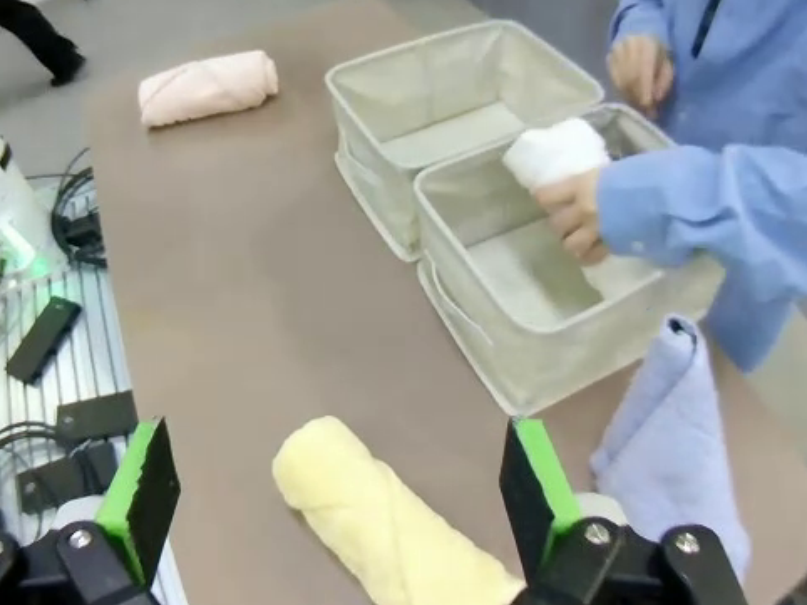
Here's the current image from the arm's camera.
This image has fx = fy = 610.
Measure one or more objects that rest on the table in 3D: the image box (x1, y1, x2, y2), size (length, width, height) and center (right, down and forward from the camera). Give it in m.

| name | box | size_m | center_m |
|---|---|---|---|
| light blue towel | [591, 317, 750, 578] | [0.189, 0.074, 0.186] | [0.228, 0.147, 0.437] |

